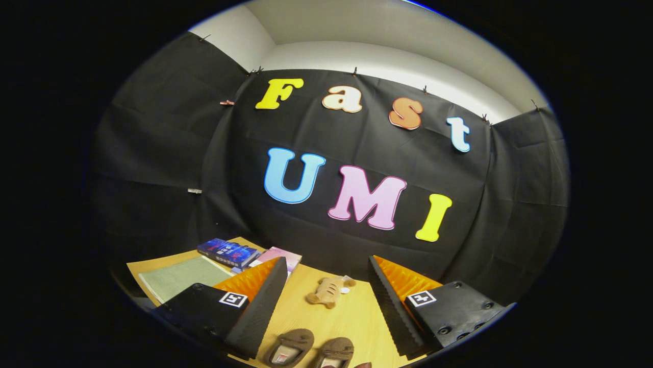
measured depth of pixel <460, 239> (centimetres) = 75.6
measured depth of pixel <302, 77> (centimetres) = 90.6
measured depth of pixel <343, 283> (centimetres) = 61.8
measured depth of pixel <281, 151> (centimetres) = 90.7
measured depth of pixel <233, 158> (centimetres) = 98.5
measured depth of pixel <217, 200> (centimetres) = 98.4
